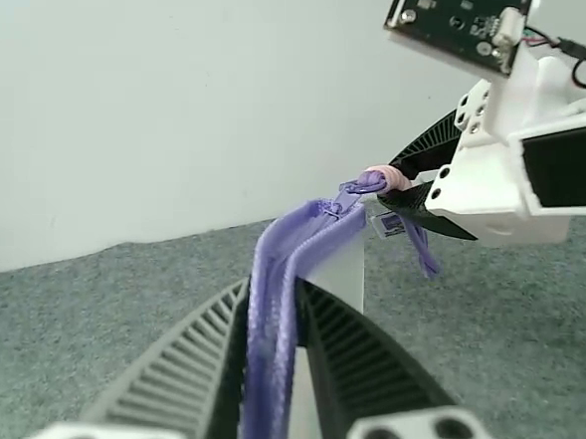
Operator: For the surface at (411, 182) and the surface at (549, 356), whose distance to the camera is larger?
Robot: The surface at (549, 356)
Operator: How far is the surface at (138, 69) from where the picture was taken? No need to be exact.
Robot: 450 mm
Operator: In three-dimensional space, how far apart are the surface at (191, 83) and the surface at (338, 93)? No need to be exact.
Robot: 164 mm
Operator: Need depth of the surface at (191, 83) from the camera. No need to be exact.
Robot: 469 mm
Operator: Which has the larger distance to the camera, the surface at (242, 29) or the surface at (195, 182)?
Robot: The surface at (195, 182)
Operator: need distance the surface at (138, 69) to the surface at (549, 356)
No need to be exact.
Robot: 476 mm
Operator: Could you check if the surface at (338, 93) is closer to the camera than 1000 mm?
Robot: Yes
